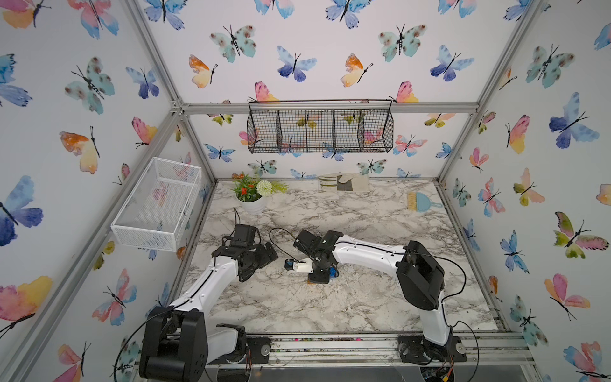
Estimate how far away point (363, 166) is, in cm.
122.5
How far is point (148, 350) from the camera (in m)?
0.409
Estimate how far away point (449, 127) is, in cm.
103.8
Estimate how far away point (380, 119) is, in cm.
97.5
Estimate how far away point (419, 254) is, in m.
0.514
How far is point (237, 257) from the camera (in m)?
0.604
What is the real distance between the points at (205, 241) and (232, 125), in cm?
50.6
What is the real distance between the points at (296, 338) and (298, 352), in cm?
4.1
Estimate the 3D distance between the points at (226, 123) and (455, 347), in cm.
117.6
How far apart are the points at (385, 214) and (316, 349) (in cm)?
62.1
